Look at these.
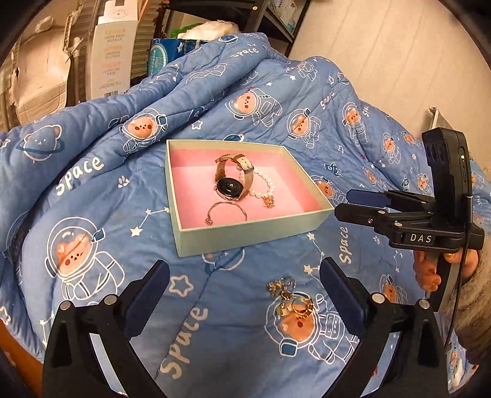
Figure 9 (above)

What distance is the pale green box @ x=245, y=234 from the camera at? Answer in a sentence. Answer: The pale green box @ x=245, y=234 sits about 19.1 cm away.
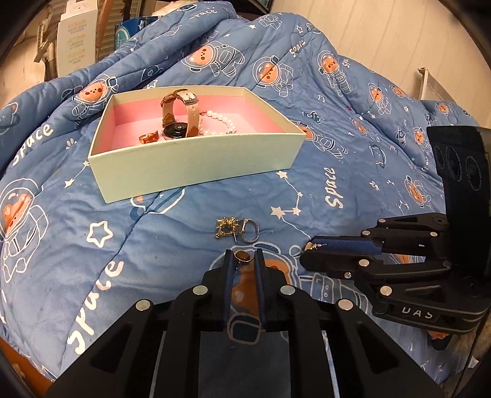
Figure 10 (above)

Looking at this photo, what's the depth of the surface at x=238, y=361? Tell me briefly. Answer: 8.0 cm or so.
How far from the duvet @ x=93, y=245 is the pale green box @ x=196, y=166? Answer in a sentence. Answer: It's about 10.5 cm.
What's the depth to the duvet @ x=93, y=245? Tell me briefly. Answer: Depth: 10.1 cm.
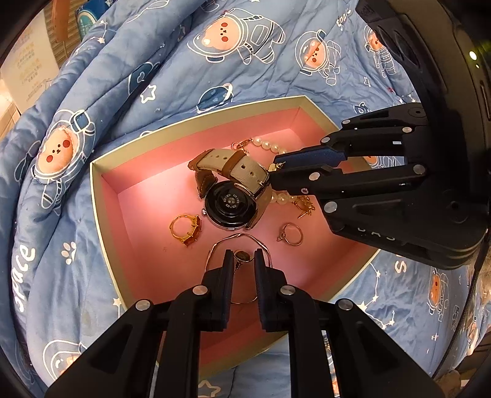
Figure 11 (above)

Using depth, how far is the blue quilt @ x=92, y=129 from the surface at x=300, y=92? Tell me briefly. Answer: Approximately 25.9 cm.
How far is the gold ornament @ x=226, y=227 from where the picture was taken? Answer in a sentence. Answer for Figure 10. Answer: The camera is 14.2 cm from the gold ornament @ x=226, y=227.
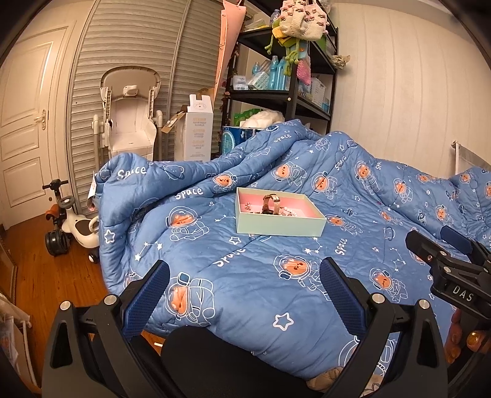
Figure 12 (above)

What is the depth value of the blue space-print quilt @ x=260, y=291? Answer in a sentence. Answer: Its depth is about 24.7 cm.
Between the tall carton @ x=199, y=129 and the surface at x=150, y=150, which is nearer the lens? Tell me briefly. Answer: the tall carton @ x=199, y=129
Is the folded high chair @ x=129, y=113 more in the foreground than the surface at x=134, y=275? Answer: nope
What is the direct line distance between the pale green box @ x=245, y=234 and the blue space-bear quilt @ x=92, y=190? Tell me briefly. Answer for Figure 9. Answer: Straight line: 18.7 cm.
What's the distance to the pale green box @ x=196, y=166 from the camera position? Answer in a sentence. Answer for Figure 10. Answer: It's about 15.1 cm away.
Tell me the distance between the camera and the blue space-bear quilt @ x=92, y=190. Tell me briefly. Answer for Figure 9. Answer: Close to 16.6 cm.
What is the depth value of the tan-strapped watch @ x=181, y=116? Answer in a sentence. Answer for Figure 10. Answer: That's 24.5 cm.
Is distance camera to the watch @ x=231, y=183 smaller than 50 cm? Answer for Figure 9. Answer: yep
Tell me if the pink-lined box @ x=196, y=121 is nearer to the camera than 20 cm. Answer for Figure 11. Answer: yep
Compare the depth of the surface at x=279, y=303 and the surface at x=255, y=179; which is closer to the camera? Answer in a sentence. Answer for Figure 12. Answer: The surface at x=279, y=303 is nearer.
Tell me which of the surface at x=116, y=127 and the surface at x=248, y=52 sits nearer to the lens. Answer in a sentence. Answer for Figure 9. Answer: The surface at x=116, y=127 sits closer.
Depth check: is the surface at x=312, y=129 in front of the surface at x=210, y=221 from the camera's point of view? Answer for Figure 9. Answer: nope
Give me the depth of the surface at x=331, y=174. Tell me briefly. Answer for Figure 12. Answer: About 60.9 cm from the camera.
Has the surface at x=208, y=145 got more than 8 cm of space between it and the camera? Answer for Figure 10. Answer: yep
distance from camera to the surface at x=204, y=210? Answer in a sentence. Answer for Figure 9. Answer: The depth is 23.2 cm.
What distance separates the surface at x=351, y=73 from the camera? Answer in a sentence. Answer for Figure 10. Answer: The camera is 38.9 cm from the surface at x=351, y=73.
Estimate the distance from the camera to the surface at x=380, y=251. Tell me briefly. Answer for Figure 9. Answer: Maybe 28.3 cm.
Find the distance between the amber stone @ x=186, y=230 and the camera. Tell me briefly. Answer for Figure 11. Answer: 13.8 cm.
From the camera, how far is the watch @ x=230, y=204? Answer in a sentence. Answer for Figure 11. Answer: I'd say 14.3 cm.
